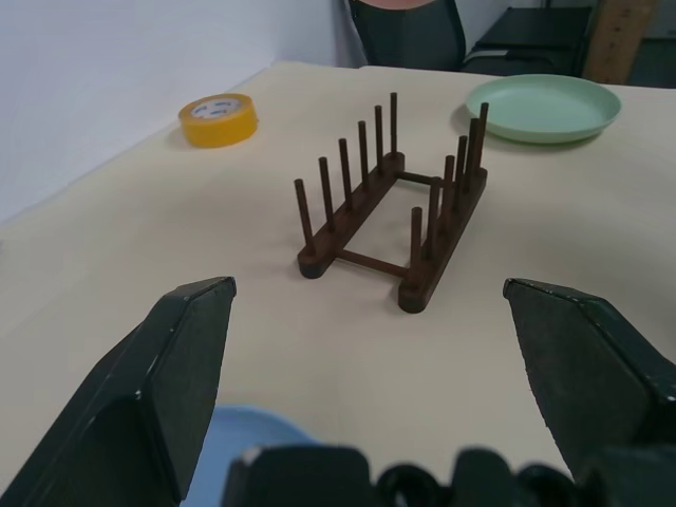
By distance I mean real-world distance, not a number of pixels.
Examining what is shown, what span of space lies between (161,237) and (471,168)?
11.87 inches

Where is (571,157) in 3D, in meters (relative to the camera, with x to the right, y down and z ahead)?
(0.249, -0.103, 0.441)

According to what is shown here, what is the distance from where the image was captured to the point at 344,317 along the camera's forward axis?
1.032ft

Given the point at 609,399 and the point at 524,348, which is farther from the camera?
the point at 524,348

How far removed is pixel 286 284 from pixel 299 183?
0.286 ft

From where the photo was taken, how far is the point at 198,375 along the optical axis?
77 mm

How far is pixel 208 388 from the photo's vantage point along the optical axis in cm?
8.3

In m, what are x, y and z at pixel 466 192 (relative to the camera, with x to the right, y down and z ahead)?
(0.116, -0.056, 0.379)

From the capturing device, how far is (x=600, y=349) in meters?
0.069

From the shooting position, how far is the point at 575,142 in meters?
0.463

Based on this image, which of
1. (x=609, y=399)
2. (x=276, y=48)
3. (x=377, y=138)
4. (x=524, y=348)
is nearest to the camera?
(x=609, y=399)

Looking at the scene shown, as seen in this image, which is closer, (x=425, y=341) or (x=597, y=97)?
(x=425, y=341)

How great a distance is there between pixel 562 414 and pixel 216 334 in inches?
2.78

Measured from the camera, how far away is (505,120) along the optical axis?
1.682 feet

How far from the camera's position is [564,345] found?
80 mm

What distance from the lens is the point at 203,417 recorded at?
7.9cm

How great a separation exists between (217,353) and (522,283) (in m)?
0.071

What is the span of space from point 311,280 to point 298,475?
0.299m

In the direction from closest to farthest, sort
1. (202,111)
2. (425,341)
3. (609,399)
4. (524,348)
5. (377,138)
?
(609,399) < (524,348) < (425,341) < (377,138) < (202,111)

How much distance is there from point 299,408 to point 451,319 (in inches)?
4.92

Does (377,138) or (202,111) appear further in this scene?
(202,111)

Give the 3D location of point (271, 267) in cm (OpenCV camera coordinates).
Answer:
(-5.7, 1.1, 36.1)

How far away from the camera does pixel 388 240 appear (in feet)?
1.228
